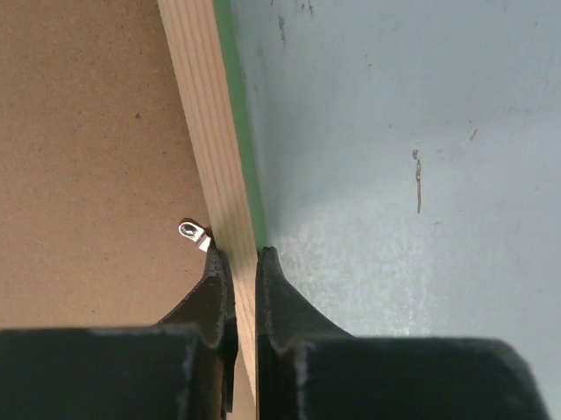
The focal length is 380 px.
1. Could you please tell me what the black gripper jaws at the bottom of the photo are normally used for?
Gripping and holding objects.
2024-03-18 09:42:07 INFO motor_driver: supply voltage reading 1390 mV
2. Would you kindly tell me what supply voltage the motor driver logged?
The motor driver logged a supply voltage of 1390 mV.
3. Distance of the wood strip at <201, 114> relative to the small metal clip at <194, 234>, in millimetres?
Measured point to point, the small metal clip at <194, 234> and the wood strip at <201, 114> are 56 mm apart.
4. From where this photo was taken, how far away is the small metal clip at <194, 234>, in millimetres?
The camera is separated from the small metal clip at <194, 234> by 154 mm.
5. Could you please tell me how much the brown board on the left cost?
Sorry, the photo can't show its price.
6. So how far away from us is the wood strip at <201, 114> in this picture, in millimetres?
The wood strip at <201, 114> has a depth from the camera of 116 mm.
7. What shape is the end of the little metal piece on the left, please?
A rounded loop.
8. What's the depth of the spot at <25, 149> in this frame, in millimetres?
The spot at <25, 149> is at a depth of 142 mm.
